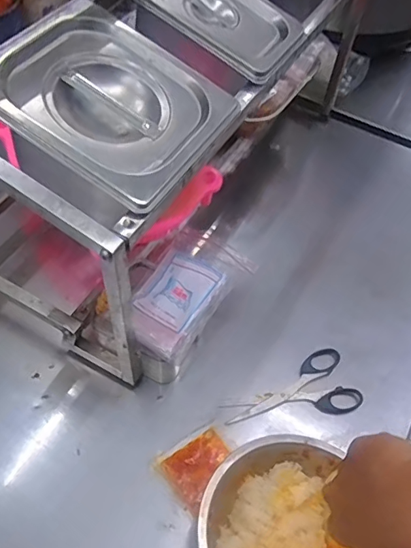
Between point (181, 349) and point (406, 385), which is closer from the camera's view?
point (181, 349)

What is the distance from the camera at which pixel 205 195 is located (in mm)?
598

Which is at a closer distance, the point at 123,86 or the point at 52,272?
the point at 123,86

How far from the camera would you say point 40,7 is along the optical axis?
219.9 cm

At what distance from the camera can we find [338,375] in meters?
0.559

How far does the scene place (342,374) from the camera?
22.11 inches

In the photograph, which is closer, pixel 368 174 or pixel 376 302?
pixel 376 302

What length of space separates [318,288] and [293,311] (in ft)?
0.178

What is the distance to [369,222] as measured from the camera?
80.2 cm

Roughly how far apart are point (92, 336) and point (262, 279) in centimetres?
23.4

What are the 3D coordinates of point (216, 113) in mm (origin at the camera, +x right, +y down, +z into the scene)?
(9, -136, 446)

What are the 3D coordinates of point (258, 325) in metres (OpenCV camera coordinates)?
(0.064, 0.063, 0.597)

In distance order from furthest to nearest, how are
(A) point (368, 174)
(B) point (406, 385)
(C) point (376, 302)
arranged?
(A) point (368, 174)
(C) point (376, 302)
(B) point (406, 385)

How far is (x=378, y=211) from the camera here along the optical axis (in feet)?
2.650

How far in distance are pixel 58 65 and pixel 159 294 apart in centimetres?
22.5

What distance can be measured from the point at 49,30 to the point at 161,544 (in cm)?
46.7

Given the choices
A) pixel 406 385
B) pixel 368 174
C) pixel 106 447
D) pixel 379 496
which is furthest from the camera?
pixel 368 174

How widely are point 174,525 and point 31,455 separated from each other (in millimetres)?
161

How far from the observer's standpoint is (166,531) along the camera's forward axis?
45.0 centimetres

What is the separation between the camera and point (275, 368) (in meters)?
0.559

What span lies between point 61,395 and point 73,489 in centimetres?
10.2

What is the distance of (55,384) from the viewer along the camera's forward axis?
20.97 inches

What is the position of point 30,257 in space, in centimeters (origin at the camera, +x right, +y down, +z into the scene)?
(-22.3, -2.0, 63.4)
